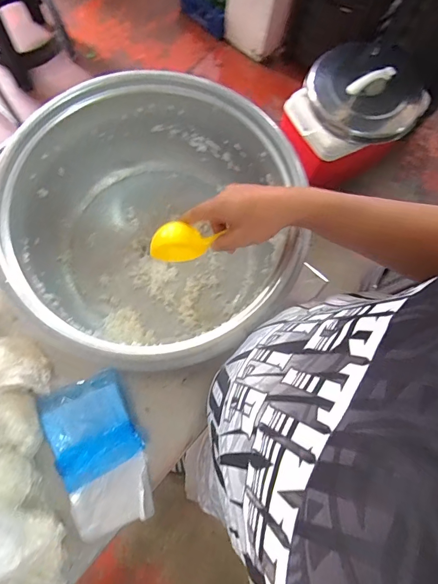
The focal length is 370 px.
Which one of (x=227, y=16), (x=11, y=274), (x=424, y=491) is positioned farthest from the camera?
(x=227, y=16)

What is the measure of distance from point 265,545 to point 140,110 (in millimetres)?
606

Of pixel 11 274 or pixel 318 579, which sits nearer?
pixel 318 579

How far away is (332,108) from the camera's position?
1.281 m

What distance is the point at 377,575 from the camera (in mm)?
150

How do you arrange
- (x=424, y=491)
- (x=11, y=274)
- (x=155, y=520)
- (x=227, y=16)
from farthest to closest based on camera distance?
(x=227, y=16), (x=155, y=520), (x=11, y=274), (x=424, y=491)

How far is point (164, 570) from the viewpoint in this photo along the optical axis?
1237mm

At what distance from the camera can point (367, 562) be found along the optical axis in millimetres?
155

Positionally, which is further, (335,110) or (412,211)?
(335,110)

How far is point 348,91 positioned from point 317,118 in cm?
12.0

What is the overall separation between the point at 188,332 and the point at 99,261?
0.207 metres

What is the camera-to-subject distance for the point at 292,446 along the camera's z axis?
0.748 ft

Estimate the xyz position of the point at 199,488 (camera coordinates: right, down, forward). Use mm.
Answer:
(-31, 315, 593)

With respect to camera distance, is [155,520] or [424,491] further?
[155,520]

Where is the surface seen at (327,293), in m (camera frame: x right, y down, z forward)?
(0.196, 0.003, 0.689)

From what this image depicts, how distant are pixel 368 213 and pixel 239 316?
194 millimetres

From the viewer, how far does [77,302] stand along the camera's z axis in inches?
25.13

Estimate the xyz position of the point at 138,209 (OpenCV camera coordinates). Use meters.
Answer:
(-0.151, -0.155, 0.690)

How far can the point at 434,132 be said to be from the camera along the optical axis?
6.057 ft

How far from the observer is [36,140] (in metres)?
0.520

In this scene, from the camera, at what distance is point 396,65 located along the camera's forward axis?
51.54 inches

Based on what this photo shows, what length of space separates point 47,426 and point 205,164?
0.520 meters

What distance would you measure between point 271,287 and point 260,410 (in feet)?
0.773
